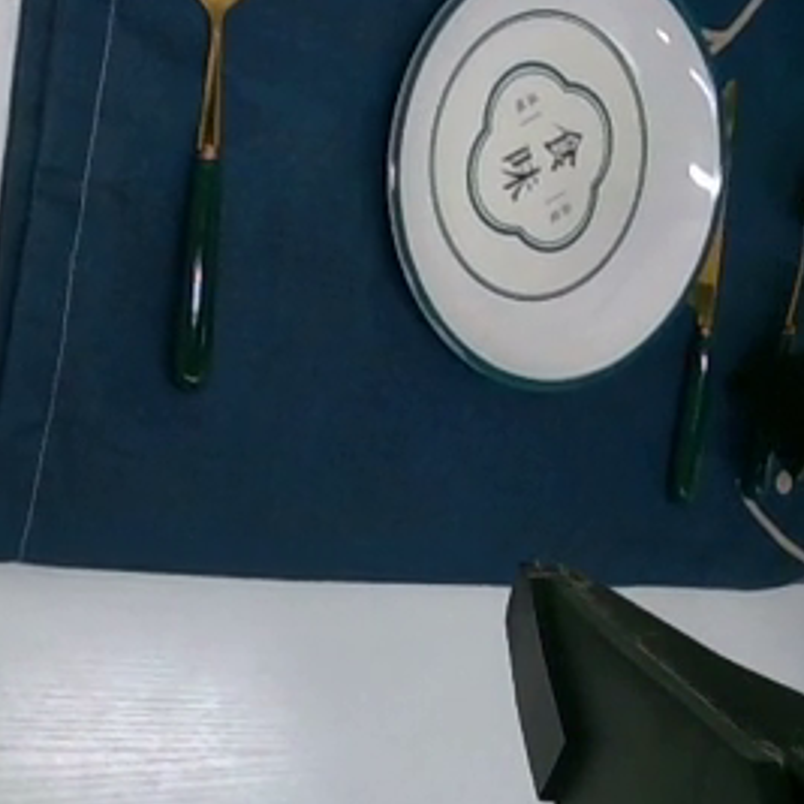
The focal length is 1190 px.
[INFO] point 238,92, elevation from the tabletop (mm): 0
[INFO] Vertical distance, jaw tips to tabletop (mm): 268
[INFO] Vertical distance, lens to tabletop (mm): 397
